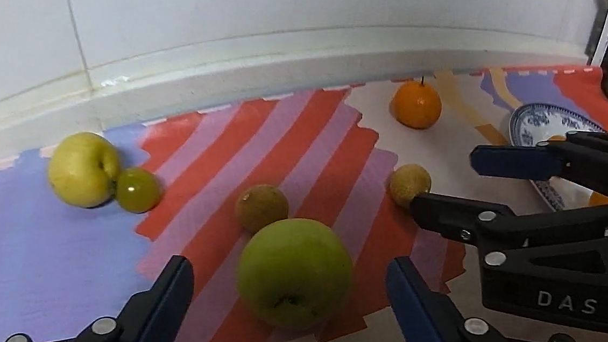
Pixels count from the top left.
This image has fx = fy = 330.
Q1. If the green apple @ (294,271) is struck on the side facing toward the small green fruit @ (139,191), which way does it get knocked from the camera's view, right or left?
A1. right

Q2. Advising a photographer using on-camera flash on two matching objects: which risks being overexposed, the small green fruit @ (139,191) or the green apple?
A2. the green apple

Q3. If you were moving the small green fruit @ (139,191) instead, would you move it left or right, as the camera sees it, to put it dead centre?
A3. right

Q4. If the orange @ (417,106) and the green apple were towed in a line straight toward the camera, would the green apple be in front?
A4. yes

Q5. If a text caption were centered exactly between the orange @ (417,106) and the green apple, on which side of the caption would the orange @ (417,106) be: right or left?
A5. right

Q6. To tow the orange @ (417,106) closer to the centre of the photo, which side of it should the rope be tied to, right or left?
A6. left

